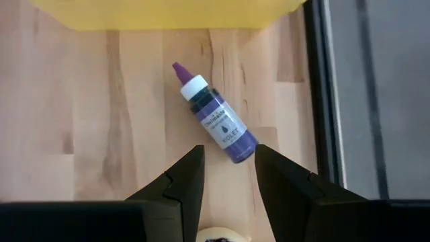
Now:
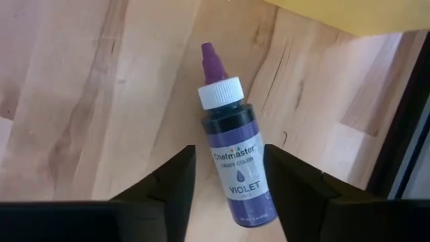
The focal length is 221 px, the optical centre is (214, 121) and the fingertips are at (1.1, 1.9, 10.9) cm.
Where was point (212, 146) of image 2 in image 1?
[201, 120]
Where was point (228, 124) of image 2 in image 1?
[204, 101]
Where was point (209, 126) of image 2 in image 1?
[194, 108]
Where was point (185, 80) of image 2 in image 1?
[170, 90]
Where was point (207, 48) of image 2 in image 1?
[176, 65]
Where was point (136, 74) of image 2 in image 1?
[139, 98]
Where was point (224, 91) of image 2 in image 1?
[195, 85]
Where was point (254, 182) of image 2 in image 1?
[234, 129]
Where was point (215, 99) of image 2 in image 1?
[191, 91]
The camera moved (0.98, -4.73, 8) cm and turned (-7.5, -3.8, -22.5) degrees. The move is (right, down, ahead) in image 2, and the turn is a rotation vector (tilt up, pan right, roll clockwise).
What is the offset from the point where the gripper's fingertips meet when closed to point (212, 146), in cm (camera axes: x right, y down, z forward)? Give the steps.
Same point in image 1: (201, 120)
Lens distortion: small
Without the rotation = (201, 120) rotated by (7.5, 3.8, 22.5) degrees = (222, 90)
Disparity in y = 90 - 146 = -56 px
Pixels from centre = 90 - 121 = -31 px
Depth = (focal length · move down - pixels from centre · move ahead) / disparity = (221 · (-4.73) - (-31) · 8) / (-56) = (-1045.33 - (-248)) / (-56) = -797.33 / (-56) = 14.2 cm
Right of the camera = (x - centre x) · depth / focal length = (212 - 214) · 14.2 / 221 = -0.1 cm
Down from the camera = (y - centre y) · depth / focal length = (146 - 121) · 14.2 / 221 = 1.6 cm
Offset = (right, down, depth) - fingertips = (-0.1, 1.6, 14.2) - (1.1, 1.9, 10.9) = (-1.2, -0.3, 3.3) cm
Would the fingertips close on that exact spot? no
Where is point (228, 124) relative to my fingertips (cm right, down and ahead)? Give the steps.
Same point in image 1: (204, 101)
Lens distortion: small
Without the rotation = (204, 101) rotated by (7.5, 3.8, 22.5) degrees = (233, 73)
Disparity in y = 73 - 124 = -51 px
Pixels from centre = 73 - 121 = -48 px
Depth = (focal length · move down - pixels from centre · move ahead) / disparity = (221 · (-4.73) - (-48) · 8) / (-51) = (-1045.33 - (-384)) / (-51) = -661.33 / (-51) = 13.0 cm
Right of the camera = (x - centre x) · depth / focal length = (228 - 214) · 13.0 / 221 = 0.8 cm
Down from the camera = (y - centre y) · depth / focal length = (124 - 121) · 13.0 / 221 = 0.2 cm
Offset = (right, down, depth) - fingertips = (0.8, 0.2, 13.0) - (1.1, 1.9, 10.9) = (-0.3, -1.7, 2.1) cm
Would the fingertips close on that exact spot? no
